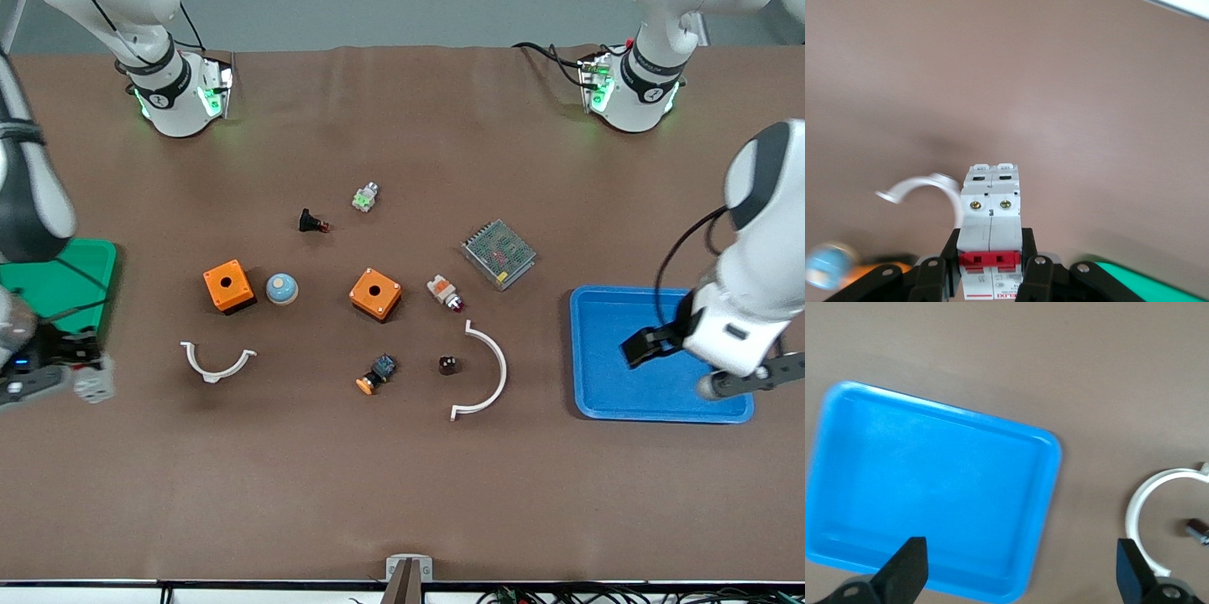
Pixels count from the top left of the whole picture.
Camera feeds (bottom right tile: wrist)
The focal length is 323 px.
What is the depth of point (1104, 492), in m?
0.49
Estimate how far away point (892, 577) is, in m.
0.12
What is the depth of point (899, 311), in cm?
45.8
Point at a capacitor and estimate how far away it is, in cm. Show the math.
Location: (1203, 532)
Edge pixels: (1197, 541), (1208, 524)
Apparent size = √((1208 − 1197)² + (541 − 524)²) = 20 px
True size ≈ 3.0 cm
Depth = focal length × true size / apparent size = 323 × 3.0 / 20 = 48.5 cm
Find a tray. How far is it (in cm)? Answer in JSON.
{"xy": [931, 480], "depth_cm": 47.8}
